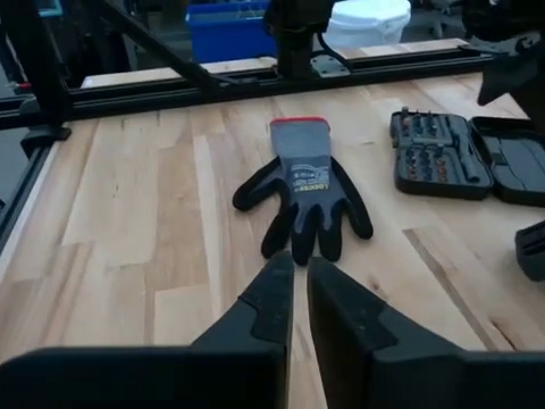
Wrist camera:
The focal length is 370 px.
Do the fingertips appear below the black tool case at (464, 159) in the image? Yes.
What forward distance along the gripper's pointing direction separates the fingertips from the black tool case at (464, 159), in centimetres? I'd say 28.2 centimetres.
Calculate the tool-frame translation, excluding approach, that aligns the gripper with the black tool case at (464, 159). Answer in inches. Move 7.8 inches to the right and 1.3 inches down.
